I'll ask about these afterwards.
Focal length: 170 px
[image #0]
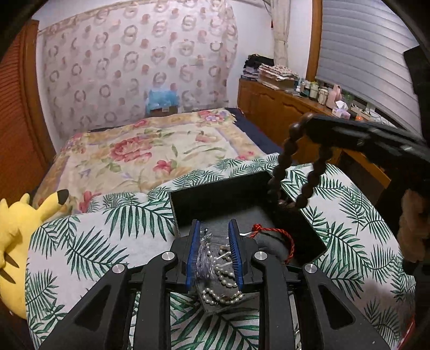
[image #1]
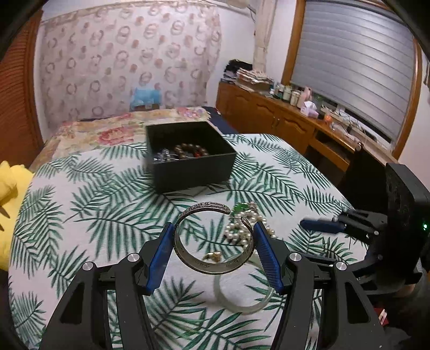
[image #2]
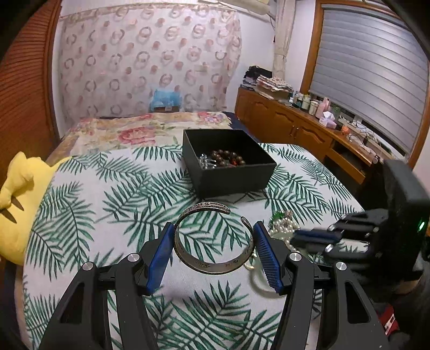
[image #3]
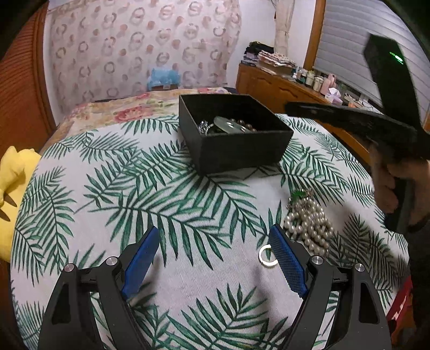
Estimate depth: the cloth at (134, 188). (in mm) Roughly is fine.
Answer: 171 mm.
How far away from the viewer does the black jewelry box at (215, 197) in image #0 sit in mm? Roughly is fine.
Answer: 197 mm.
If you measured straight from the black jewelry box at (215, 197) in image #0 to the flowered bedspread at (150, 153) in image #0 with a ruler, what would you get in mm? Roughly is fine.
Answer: 739 mm.
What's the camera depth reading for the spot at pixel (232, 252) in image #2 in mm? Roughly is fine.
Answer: 189 mm.
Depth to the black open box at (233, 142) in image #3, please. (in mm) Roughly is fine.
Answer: 172 mm.
